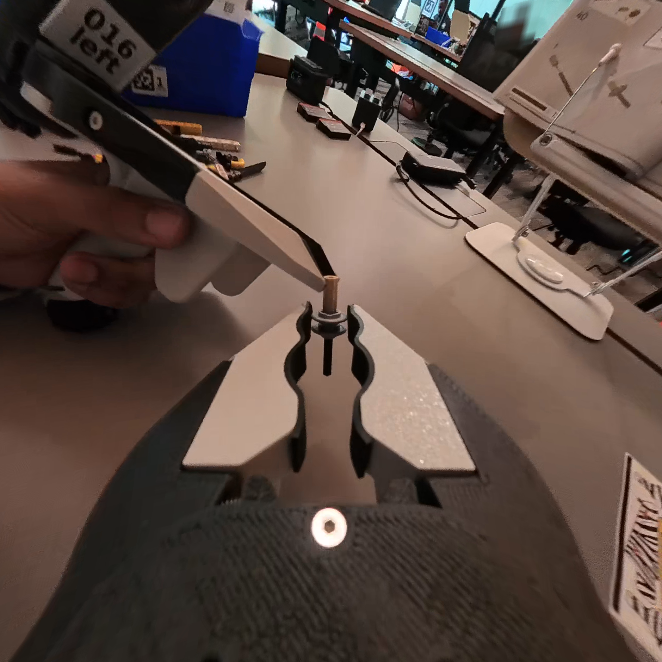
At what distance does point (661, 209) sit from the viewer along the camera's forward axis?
0.27 m

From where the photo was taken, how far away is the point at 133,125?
3.96 inches

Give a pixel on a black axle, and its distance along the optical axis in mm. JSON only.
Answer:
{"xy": [327, 359], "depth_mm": 151}

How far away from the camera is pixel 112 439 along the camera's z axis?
0.15m

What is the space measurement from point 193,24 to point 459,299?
437 mm

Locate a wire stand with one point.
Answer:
(574,96)

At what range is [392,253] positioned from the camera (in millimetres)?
343

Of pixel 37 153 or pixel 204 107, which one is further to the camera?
pixel 204 107

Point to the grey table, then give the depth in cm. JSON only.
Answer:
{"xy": [377, 231], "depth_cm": 36.3}

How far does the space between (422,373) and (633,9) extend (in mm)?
467

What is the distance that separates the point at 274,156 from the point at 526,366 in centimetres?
41.1

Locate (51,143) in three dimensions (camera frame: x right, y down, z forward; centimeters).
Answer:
(-26.0, -17.5, 26.6)

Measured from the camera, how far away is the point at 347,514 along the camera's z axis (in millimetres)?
52

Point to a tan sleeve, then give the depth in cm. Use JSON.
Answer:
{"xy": [329, 295], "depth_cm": 14.1}

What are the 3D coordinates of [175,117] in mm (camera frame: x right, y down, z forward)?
(-203, -278, 371)

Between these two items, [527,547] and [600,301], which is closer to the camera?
[527,547]

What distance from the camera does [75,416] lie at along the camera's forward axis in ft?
0.48

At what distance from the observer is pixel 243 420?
0.243ft

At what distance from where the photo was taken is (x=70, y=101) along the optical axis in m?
0.10

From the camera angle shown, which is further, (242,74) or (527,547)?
(242,74)

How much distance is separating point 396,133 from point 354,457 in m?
0.74
